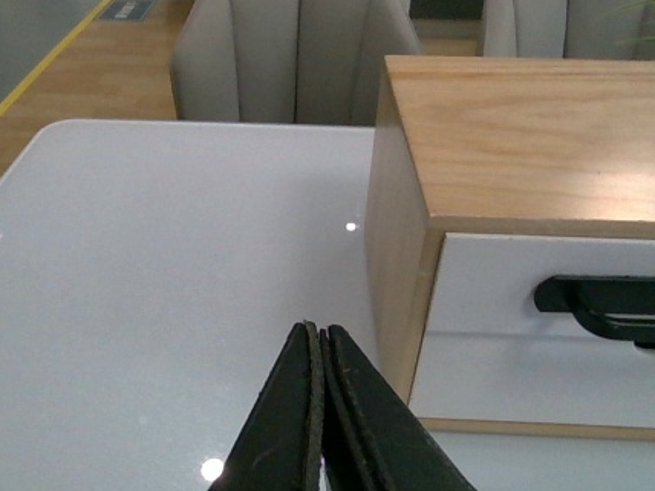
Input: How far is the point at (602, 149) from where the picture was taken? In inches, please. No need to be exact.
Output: 17 in
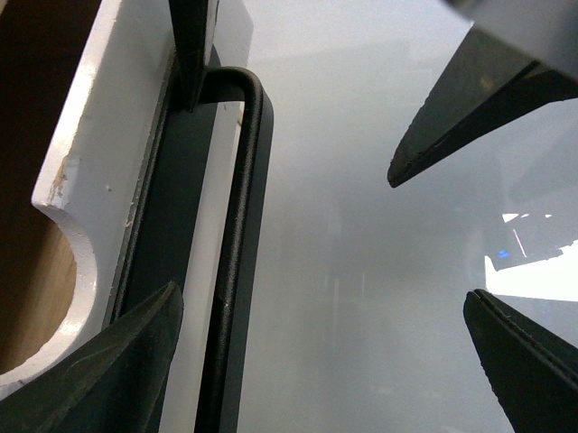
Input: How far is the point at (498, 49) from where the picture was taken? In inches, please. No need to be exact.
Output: 3 in
